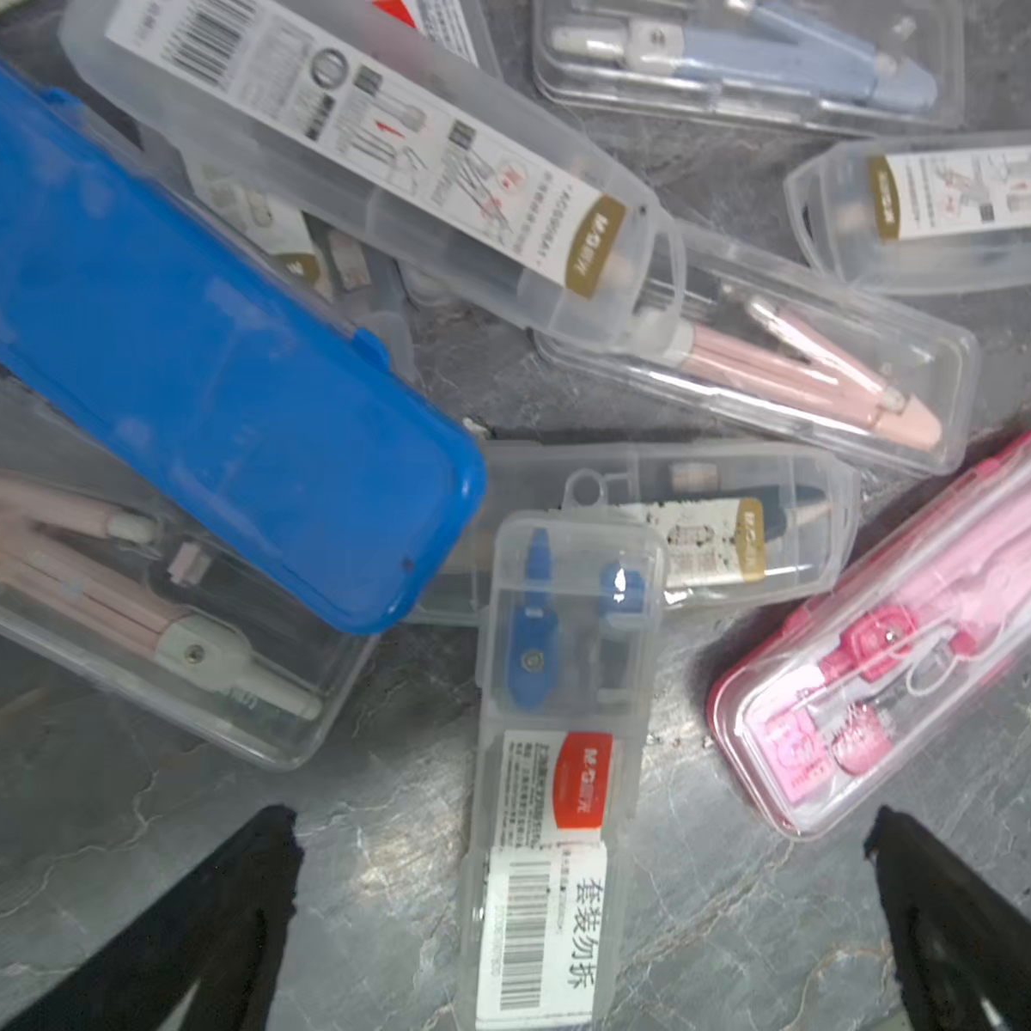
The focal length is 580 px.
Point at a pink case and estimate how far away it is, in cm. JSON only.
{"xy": [924, 625], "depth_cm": 17.4}
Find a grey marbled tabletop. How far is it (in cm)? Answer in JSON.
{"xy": [14, 849], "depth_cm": 14.0}
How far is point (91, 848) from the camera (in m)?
0.143
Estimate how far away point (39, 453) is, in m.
0.136
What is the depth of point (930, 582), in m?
0.175
